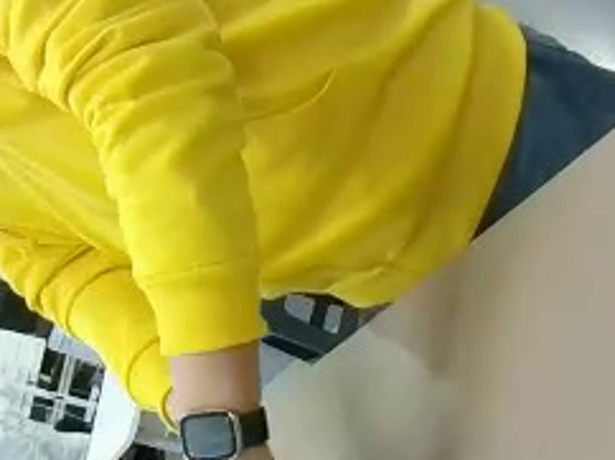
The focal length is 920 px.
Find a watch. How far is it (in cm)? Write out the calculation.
Pixel: (214, 435)
Edge pixels: (182, 439), (268, 435)
Apparent span = sqrt((268 - 182)^2 + (439 - 435)^2) = 86 px
Real span: about 6.0 cm
Depth = focal length * real span / apparent span = 920 * 6.0 / 86 = 64.2 cm
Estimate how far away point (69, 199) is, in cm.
78.4
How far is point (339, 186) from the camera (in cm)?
76.9
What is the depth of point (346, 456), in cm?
84.6
